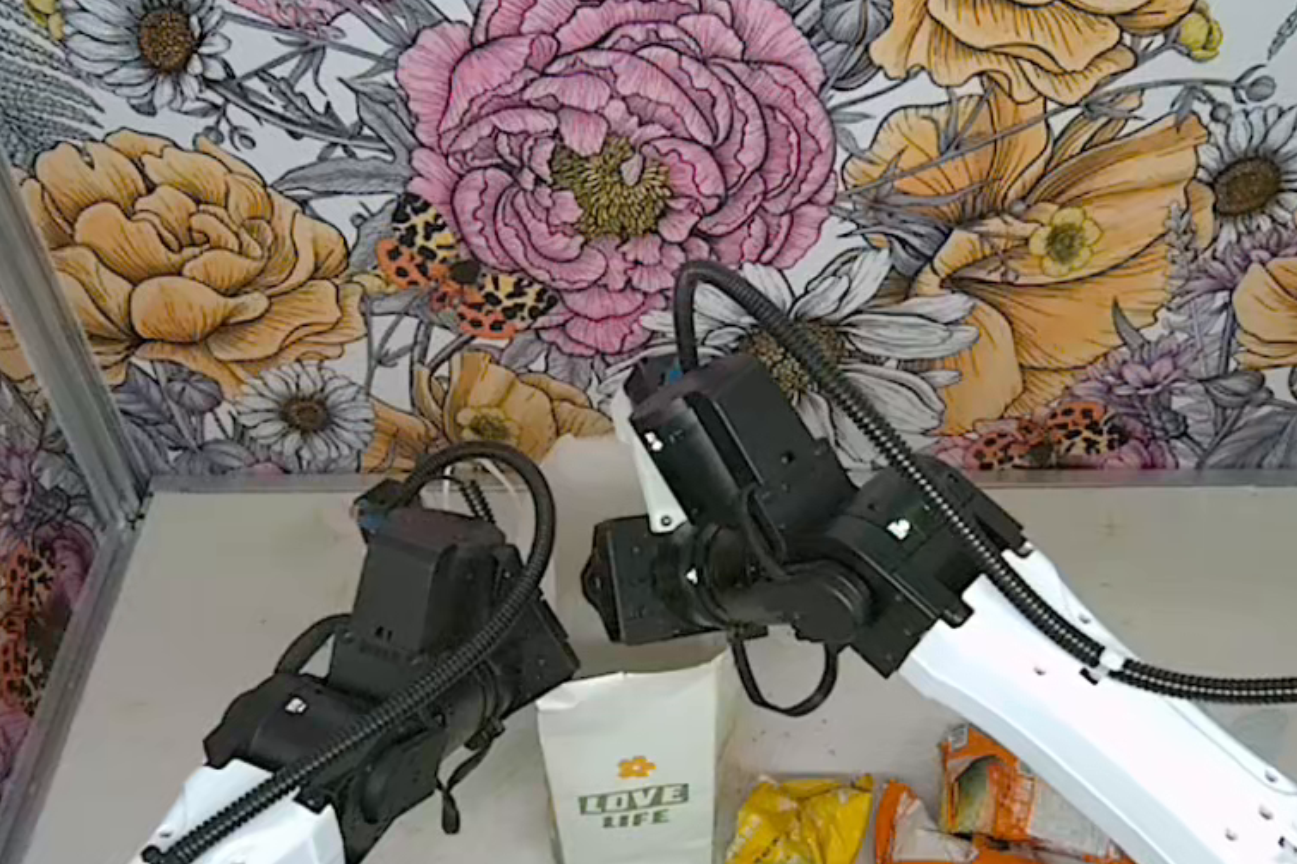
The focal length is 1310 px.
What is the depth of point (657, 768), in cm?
85.3
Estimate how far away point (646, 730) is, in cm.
81.6
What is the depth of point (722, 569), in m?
0.614
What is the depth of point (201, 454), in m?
1.259
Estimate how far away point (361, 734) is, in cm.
53.5
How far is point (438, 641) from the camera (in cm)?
58.3
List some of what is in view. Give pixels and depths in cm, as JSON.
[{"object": "yellow snack packet", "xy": [822, 825], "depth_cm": 90.7}]
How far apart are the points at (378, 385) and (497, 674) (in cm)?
58.6
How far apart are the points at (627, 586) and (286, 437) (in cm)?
70.0
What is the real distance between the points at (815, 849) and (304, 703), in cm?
43.4
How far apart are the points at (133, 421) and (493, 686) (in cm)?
72.3
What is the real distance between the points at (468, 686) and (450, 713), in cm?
2.9
